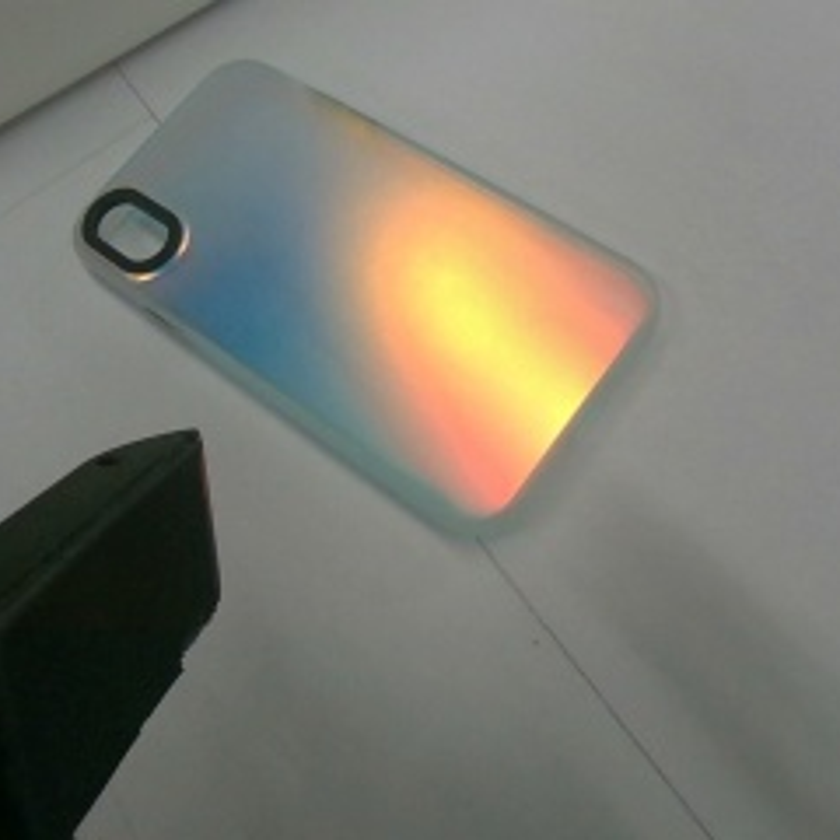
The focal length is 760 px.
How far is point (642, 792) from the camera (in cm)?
14.4
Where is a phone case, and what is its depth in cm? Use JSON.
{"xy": [358, 292], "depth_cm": 18.1}
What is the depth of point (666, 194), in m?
0.192
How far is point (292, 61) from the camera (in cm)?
22.5
